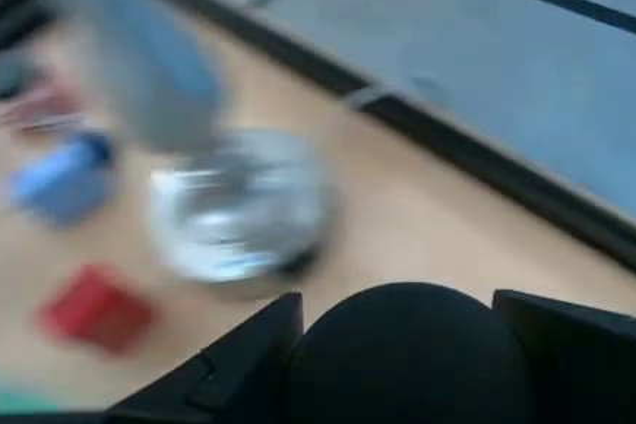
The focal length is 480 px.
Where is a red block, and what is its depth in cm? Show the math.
Position in the image: (100, 315)
Edge pixels: (67, 287), (129, 345)
Span in the image = sqrt((129 - 67)**2 + (345 - 287)**2) = 85 px
Physical span ~ 5.5 cm
Distance from the camera = focal length * physical span / span in the image = 480 * 5.5 / 85 = 31.1 cm
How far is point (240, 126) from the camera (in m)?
0.406
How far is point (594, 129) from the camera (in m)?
1.351
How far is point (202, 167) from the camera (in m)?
0.275
